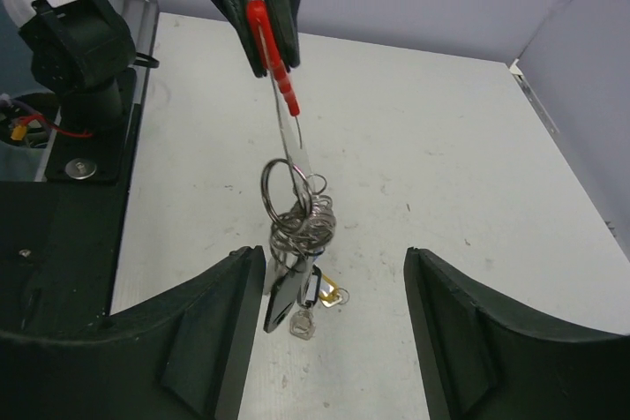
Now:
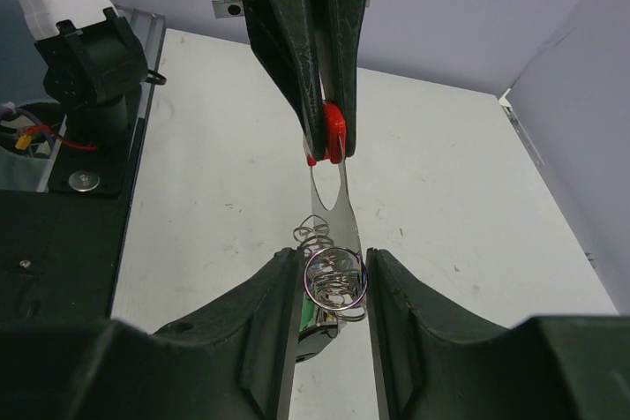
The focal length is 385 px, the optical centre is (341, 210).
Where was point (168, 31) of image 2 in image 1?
[162, 15]
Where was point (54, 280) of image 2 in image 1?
[54, 268]
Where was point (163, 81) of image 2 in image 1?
[156, 64]
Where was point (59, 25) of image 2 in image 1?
[35, 5]
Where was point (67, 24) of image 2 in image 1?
[42, 3]
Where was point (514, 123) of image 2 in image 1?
[527, 92]
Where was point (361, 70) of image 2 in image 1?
[362, 44]
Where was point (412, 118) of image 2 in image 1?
[417, 91]
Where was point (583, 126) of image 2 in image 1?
[599, 89]
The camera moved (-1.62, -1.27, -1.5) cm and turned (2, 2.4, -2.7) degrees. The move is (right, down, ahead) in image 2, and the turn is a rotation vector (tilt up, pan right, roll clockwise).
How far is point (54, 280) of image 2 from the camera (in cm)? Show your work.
Match in image 1: (54, 268)
Lens distortion: small
Corrected for the turn = (54, 268) rotated by (-2, -2.4, 2.7) degrees = (24, 269)
Parallax in x = 24 − 54 = -30 px
Pixels from centre = 24 − 341 = -317 px
Depth = (focal length × move right − pixels from centre × move ahead) / parallax = (385 × (-1.62) − (-317) × (-1.5)) / (-30) = (-623.7 − 475.5) / (-30) = -1099.2 / (-30) = 36.6 cm
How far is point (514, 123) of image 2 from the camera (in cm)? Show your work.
Match in image 1: (527, 92)
Lens distortion: small
Corrected for the turn = (527, 92) rotated by (-2, -2.4, 2.7) degrees = (511, 117)
Parallax in y = 117 − 123 = -6 px, too small to triangulate
Estimated depth ≈ 86.3 cm
